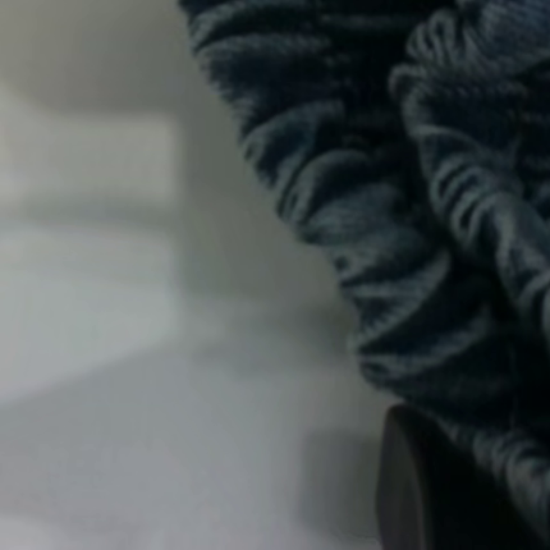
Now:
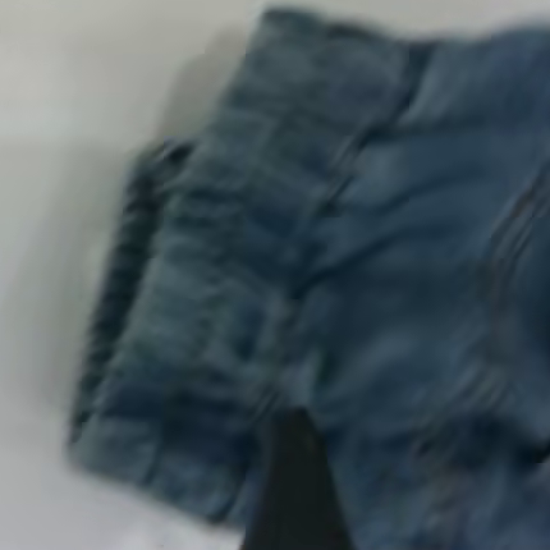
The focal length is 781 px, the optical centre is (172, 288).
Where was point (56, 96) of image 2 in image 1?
out of view
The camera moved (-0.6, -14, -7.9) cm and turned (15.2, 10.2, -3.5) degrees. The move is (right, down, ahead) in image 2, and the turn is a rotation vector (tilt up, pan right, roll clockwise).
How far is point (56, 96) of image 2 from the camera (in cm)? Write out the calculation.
Match in image 1: out of view, so can't triangulate
Estimated depth ≈ 22.1 cm
